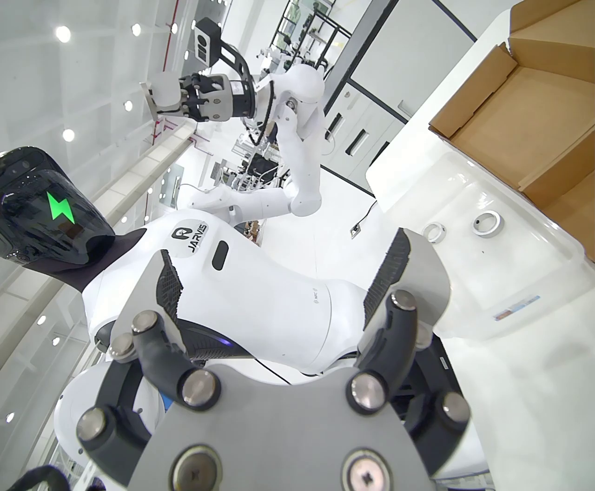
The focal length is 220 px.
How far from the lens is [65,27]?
2.41 meters

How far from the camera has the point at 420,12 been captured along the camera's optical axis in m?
0.70

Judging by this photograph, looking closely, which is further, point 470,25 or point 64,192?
point 470,25

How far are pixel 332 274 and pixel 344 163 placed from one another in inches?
48.66

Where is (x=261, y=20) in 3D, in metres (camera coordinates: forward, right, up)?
(3.824, -0.440, 3.956)

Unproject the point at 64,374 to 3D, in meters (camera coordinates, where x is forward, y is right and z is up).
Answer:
(3.690, -3.891, -2.387)

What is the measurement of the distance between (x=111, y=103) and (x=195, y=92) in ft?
15.38

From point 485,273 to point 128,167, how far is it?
5403mm

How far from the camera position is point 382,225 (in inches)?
62.23

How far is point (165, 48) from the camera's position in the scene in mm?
4083

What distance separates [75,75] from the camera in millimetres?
2813

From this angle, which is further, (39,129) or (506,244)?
(39,129)

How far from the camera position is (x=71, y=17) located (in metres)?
2.41

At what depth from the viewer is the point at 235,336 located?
1.274ft

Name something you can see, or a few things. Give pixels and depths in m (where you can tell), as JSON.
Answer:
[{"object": "cardboard box", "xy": [525, 107]}, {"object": "tray", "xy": [512, 261], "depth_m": 0.332}]

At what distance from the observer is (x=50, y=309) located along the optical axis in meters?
3.18

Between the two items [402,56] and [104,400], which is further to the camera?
[402,56]

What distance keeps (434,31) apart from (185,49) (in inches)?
196.81
